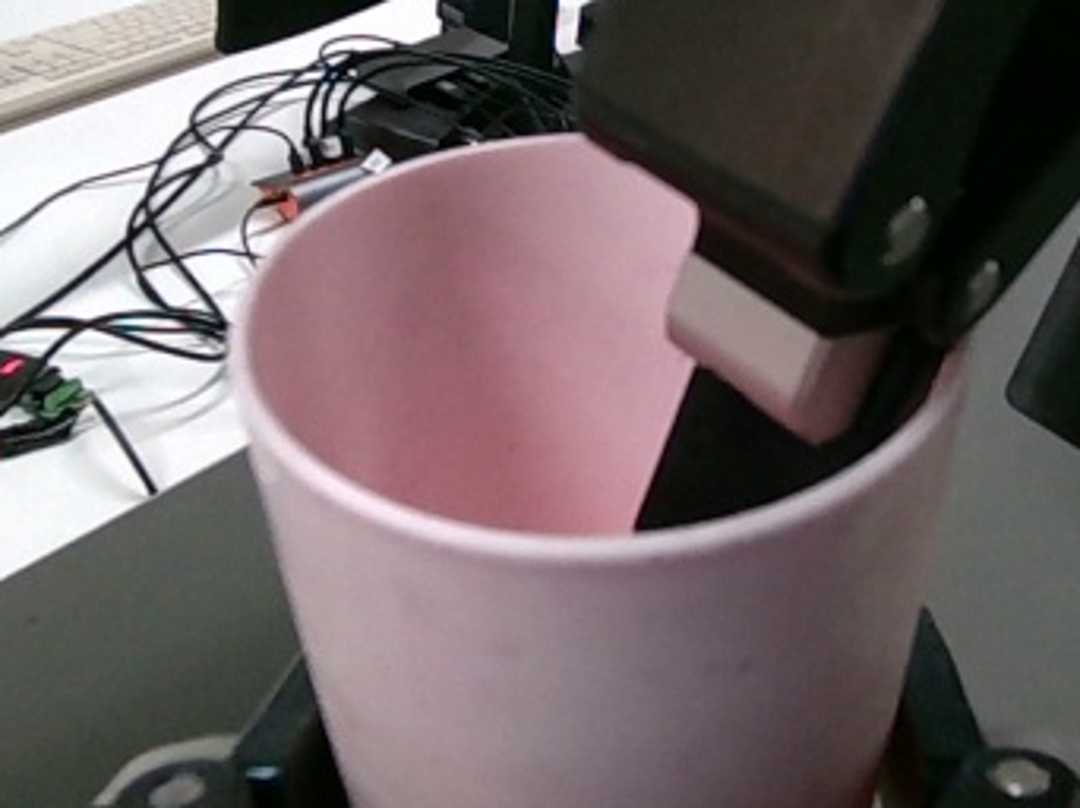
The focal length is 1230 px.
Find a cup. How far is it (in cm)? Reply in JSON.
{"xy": [607, 736], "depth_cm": 9.6}
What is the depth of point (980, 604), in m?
0.720
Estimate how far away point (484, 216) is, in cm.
14.4
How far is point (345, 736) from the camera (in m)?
0.112
